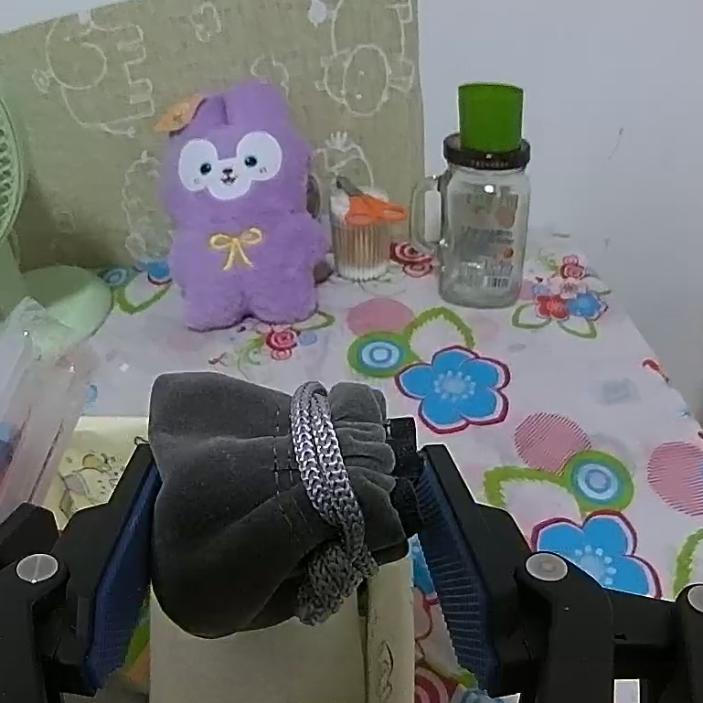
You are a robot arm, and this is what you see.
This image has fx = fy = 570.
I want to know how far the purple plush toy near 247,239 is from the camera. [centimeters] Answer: 45.8 centimeters.
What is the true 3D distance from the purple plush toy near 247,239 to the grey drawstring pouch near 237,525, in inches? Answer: 14.8 inches.
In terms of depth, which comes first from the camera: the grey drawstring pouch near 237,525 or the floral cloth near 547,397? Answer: The grey drawstring pouch.
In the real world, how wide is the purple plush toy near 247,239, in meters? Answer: 0.121 meters.
